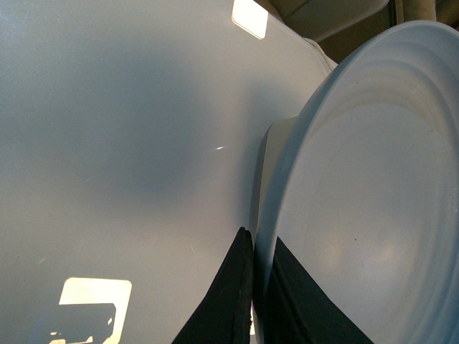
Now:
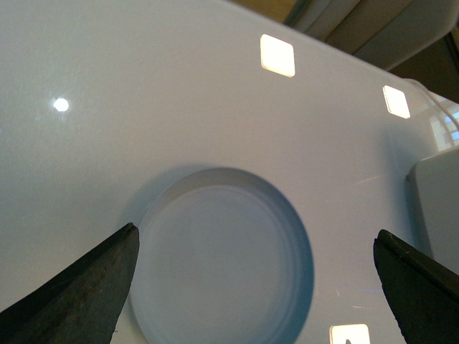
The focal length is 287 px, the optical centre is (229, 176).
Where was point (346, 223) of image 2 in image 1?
[163, 162]
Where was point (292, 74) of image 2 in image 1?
out of view
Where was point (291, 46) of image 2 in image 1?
out of view
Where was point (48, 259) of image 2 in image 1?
out of view
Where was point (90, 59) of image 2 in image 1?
out of view
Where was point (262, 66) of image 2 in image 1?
out of view
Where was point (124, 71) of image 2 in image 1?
out of view
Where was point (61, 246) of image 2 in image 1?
out of view
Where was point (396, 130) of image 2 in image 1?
[271, 84]
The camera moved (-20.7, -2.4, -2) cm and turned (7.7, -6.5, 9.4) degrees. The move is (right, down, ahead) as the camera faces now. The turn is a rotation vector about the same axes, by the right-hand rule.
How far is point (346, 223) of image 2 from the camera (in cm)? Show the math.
In image 1: (163, 162)
Lens distortion: small
Corrected for the turn = (163, 162) rotated by (-7.7, 6.5, -9.4) degrees = (198, 209)
Disparity in x = 198 - 346 = -148 px
Pixels from centre = 198 - 229 = -31 px
Depth = (focal length × move right - pixels from centre × move ahead) / disparity = (287 × (-20.7) - (-31) × (-2)) / (-148) = (-5940.9 - 62) / (-148) = -6002.9 / (-148) = 40.6 cm
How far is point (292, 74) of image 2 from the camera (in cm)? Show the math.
In image 1: out of view, so can't triangulate
Depth ≈ 45.3 cm
